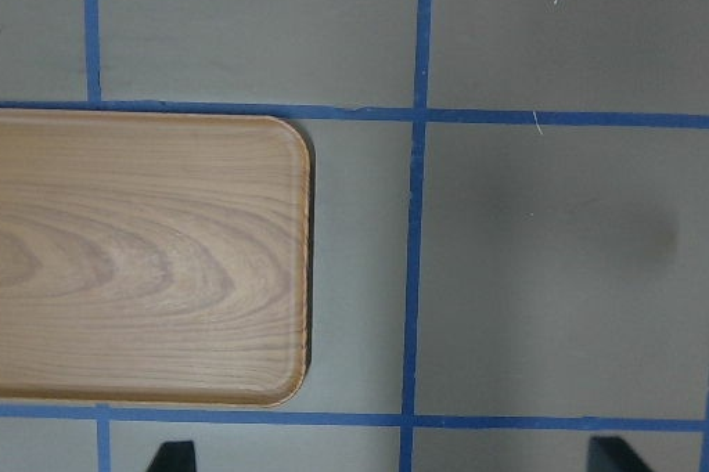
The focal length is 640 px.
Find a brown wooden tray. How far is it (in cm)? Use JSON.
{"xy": [94, 256], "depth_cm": 49.4}
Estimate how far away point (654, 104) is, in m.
0.481
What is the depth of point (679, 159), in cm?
48.6
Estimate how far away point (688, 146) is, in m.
0.485
